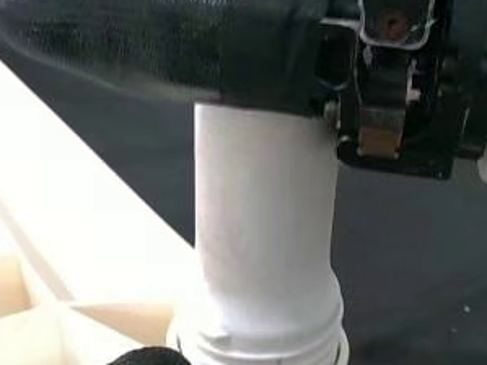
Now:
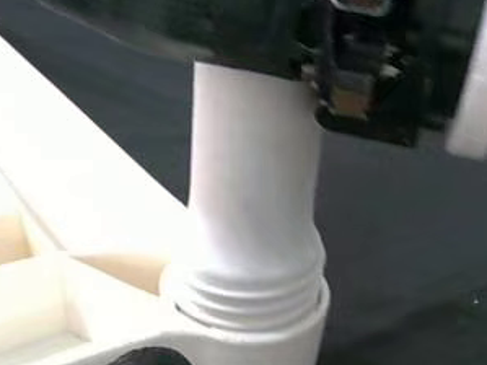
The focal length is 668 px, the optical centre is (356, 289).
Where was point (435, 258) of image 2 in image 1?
[452, 297]
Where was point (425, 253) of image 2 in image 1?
[442, 292]
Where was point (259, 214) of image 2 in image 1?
[275, 269]
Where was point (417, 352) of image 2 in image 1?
out of view
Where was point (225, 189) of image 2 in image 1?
[239, 244]
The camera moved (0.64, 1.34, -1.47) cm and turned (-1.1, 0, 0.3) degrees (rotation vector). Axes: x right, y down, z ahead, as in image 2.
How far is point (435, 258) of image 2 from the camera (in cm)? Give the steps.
Match in image 1: (452, 297)
Lens distortion: small
Without the rotation = (452, 297) rotated by (1.1, 0, -0.3) degrees = (452, 284)
Shift in y = 284 − 258 = 26 px
Pixels from centre = 284 − 289 = -5 px
Depth = (focal length × move down − pixels from centre × move ahead) / shift = (668 × 1.34 − (-5) × (-1.47)) / 26 = (895.12 − 7.35) / 26 = 887.77 / 26 = 34.1 cm
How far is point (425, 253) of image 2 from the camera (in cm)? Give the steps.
Match in image 1: (442, 292)
Lens distortion: small
Without the rotation = (442, 292) rotated by (1.1, 0, -0.3) degrees = (442, 279)
Shift in y = 279 − 253 = 26 px
Pixels from centre = 279 − 289 = -10 px
Depth = (focal length × move down − pixels from centre × move ahead) / shift = (668 × 1.34 − (-10) × (-1.47)) / 26 = (895.12 − 14.7) / 26 = 880.42 / 26 = 33.9 cm
